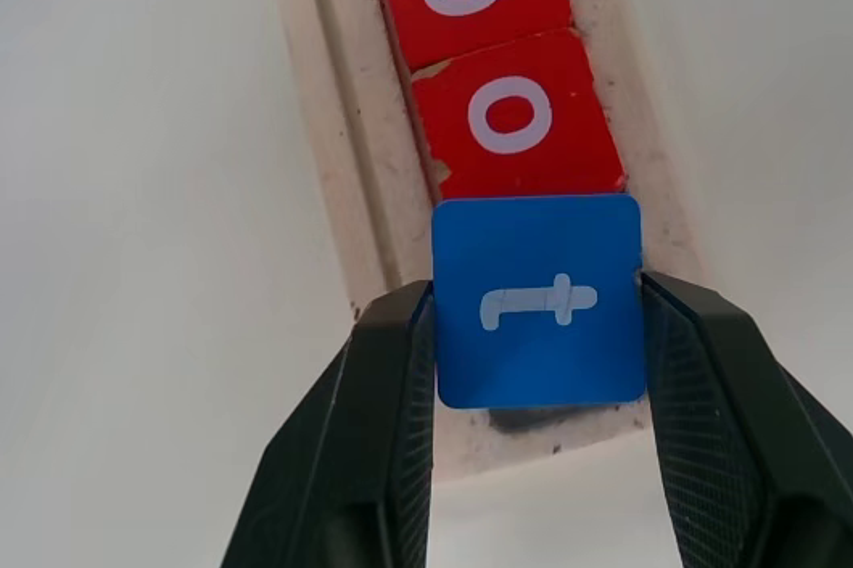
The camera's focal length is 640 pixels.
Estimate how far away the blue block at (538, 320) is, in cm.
9.3
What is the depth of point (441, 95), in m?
0.109
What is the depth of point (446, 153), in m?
0.108
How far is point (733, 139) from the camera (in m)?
0.115
